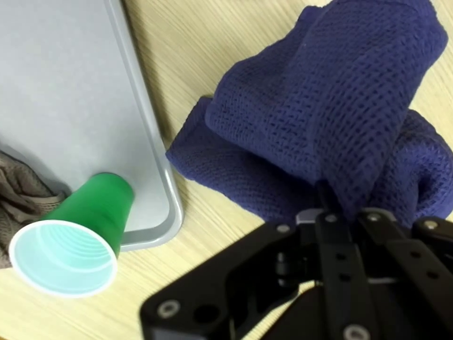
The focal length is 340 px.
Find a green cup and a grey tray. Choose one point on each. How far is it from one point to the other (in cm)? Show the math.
Green cup: at (65, 248), depth ≈ 36.7 cm
Grey tray: at (58, 109), depth ≈ 37.3 cm
Gap across the image ≈ 15.0 cm
Depth gap = 37.3 - 36.7 = 0.6 cm
Total distance = √(gap across the image² + depth gap²) = √(15.0² + 0.6²) = 15.0 cm
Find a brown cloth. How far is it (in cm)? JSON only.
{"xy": [10, 199], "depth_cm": 39.6}
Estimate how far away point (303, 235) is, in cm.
12.2
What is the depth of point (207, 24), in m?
0.346
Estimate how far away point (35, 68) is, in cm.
35.2
